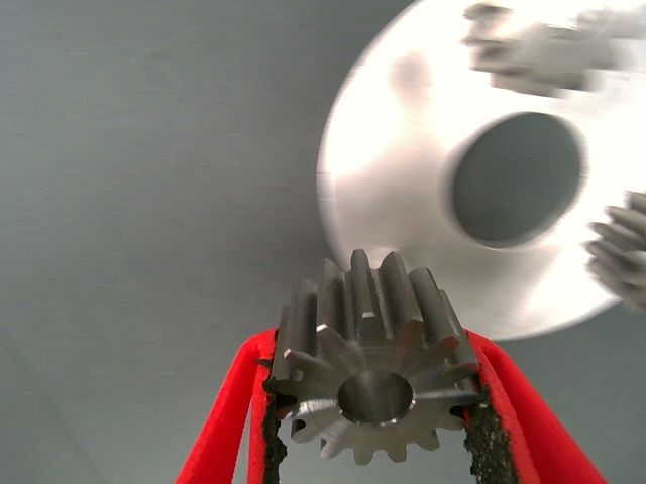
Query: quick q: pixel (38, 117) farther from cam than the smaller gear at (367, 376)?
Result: Yes
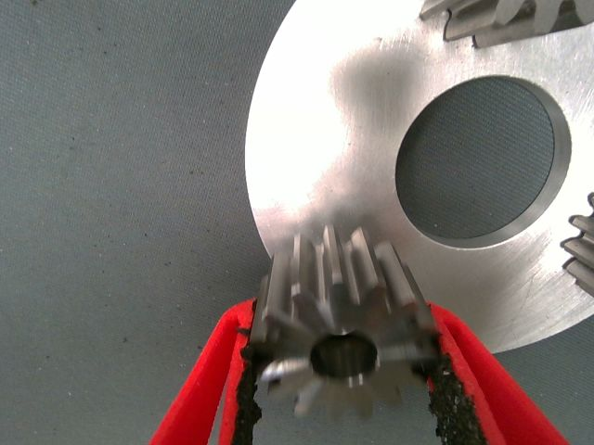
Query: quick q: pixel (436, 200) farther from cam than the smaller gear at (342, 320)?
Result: Yes
